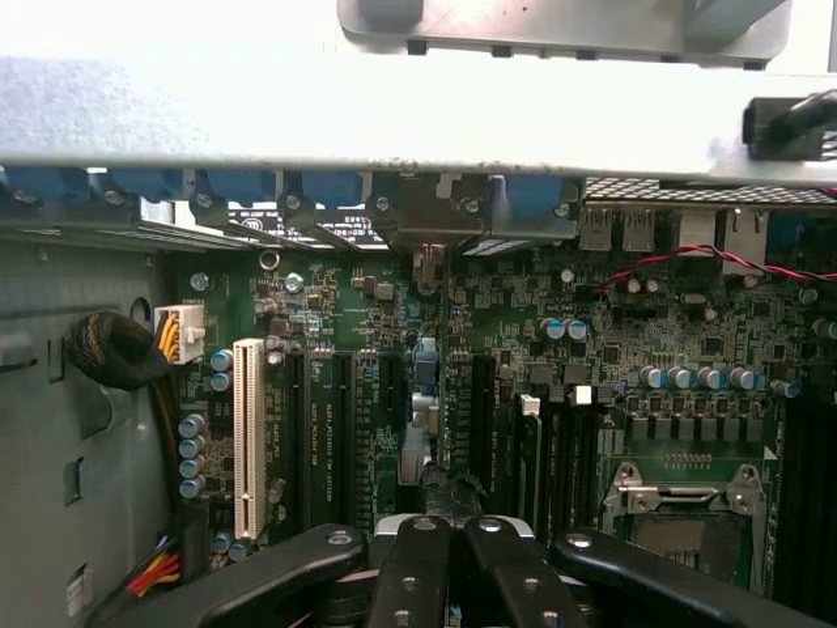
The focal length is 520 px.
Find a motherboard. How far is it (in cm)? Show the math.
Pixel: (597, 393)
Edge pixels: (180, 387), (787, 417)
Size in the image = √((787 - 180)² + (417 - 387)²) = 608 px
Physical size ≈ 27.6 cm
Distance = focal length × physical size / size in the image = 520 × 27.6 / 608 = 23.6 cm
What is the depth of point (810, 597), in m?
0.237
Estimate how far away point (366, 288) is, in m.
0.227
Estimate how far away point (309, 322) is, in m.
0.229
